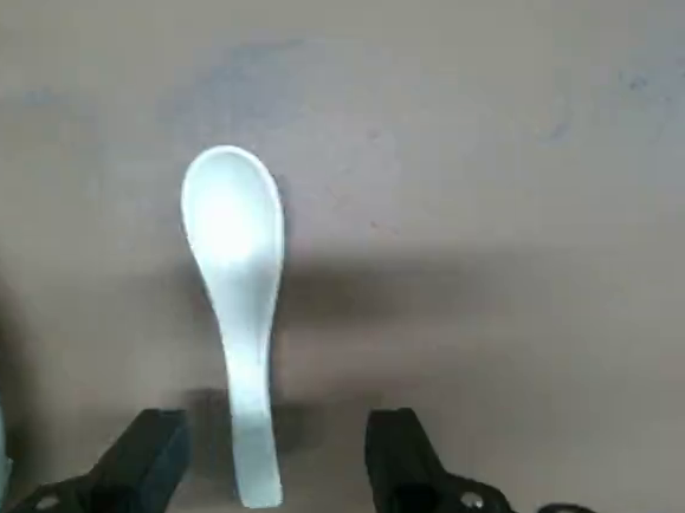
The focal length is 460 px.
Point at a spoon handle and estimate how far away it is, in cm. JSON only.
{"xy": [254, 452], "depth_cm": 18.7}
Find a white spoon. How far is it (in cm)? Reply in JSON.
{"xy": [231, 209], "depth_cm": 17.3}
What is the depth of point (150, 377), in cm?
18.7
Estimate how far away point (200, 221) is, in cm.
17.4
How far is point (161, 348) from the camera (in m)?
0.186
